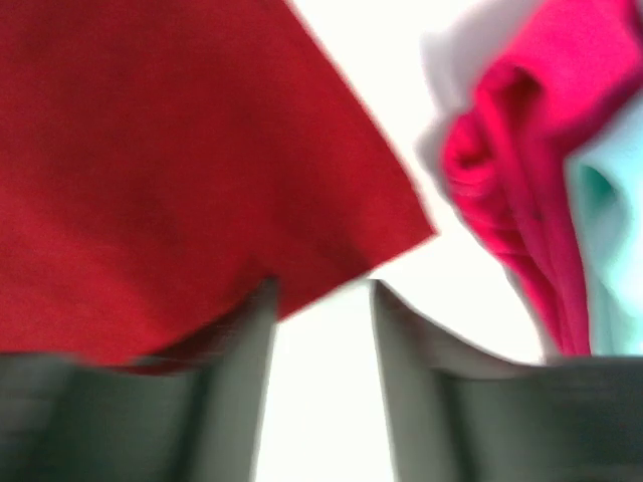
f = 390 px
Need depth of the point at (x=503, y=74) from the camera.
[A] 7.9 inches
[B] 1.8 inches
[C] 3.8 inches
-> [C] 3.8 inches
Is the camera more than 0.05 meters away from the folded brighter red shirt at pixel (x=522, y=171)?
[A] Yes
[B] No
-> [A] Yes
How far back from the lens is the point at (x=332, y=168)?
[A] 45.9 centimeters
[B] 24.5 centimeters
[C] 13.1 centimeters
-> [C] 13.1 centimeters
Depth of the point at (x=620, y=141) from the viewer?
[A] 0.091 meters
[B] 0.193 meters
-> [A] 0.091 meters
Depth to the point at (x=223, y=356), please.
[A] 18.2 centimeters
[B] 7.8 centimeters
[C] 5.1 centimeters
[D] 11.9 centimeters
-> [B] 7.8 centimeters
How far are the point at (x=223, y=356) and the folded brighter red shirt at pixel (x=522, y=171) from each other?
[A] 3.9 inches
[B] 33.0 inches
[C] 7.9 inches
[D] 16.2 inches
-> [A] 3.9 inches
